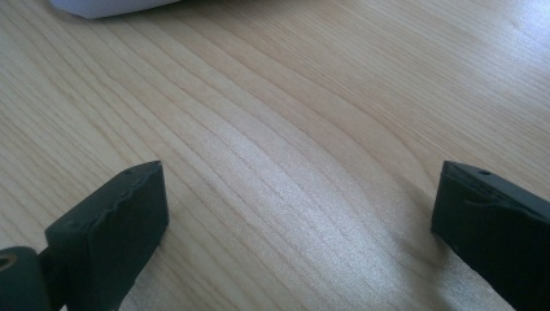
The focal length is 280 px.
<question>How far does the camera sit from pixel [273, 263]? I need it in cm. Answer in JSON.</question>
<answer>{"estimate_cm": 9.1}</answer>
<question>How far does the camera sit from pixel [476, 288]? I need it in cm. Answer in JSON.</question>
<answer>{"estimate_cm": 8.7}</answer>
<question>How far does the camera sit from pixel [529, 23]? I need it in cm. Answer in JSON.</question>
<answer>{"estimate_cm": 14.1}</answer>
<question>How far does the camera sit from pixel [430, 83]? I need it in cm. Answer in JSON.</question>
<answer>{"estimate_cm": 12.4}</answer>
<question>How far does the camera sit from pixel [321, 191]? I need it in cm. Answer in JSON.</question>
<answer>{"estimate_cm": 10.2}</answer>
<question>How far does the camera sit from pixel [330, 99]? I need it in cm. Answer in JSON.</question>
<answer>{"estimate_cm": 12.1}</answer>
